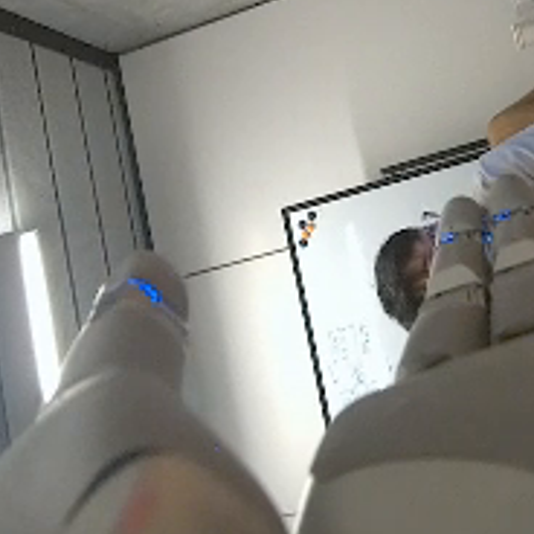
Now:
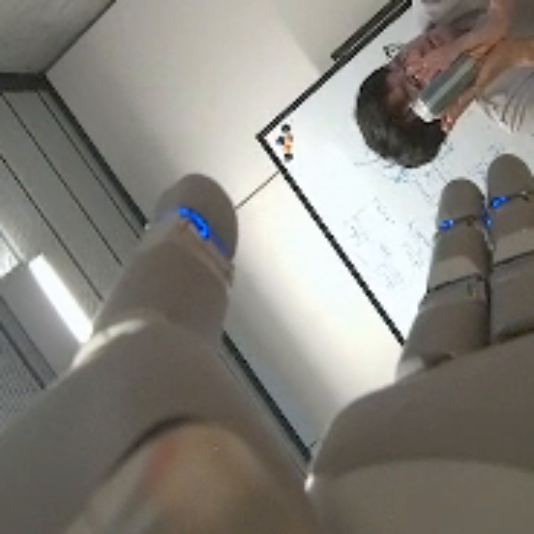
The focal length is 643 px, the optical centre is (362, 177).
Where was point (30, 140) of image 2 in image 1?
[77, 115]
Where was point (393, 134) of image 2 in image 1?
[400, 296]
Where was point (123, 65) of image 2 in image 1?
[191, 82]
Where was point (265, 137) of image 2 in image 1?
[289, 214]
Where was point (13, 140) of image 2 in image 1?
[61, 109]
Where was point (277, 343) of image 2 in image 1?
[219, 413]
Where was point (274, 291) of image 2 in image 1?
[238, 361]
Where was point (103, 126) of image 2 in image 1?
[148, 128]
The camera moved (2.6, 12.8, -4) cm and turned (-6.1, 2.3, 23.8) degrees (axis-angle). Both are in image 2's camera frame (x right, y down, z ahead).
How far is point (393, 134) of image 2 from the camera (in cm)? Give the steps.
In image 1: (400, 296)
Lens distortion: small, but non-square pixels can throw off triangulation
Depth ≈ 124.4 cm
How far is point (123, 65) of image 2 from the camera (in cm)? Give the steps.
In image 1: (191, 82)
Lens distortion: small, but non-square pixels can throw off triangulation
Depth ≈ 250.7 cm
